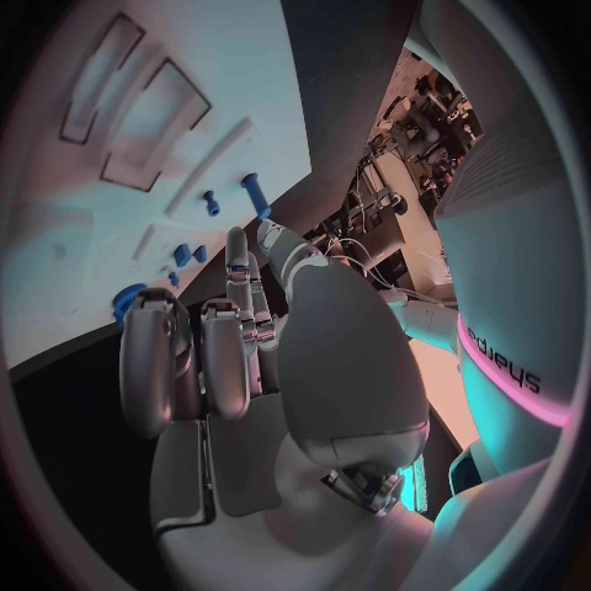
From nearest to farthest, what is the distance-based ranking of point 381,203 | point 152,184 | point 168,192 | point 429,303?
point 152,184 → point 168,192 → point 429,303 → point 381,203

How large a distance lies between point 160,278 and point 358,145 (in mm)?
396

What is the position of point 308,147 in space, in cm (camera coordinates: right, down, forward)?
(2.4, -15.8, 18.8)

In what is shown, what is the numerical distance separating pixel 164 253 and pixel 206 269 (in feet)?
0.57

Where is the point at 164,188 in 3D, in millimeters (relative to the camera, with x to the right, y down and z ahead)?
(-109, -73, 108)

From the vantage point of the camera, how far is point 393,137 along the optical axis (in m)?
1.77

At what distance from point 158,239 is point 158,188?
0.06 meters

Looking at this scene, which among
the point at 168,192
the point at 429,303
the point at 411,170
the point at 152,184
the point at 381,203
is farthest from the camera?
the point at 411,170

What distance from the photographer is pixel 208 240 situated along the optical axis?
23.0cm

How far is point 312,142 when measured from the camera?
0.18 meters

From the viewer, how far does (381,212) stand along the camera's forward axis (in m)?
1.30

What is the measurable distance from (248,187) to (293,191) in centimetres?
14.2

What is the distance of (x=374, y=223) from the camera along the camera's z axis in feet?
4.41

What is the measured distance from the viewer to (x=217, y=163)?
120 mm

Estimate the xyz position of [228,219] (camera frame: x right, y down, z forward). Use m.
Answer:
(-0.089, -0.086, 0.219)

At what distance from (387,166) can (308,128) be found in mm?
3177

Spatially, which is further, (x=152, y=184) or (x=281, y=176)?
(x=281, y=176)

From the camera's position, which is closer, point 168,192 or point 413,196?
point 168,192

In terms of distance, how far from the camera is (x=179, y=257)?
18.7 cm

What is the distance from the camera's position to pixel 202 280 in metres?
0.39

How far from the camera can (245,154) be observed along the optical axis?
0.13m

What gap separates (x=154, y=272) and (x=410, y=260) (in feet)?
10.73
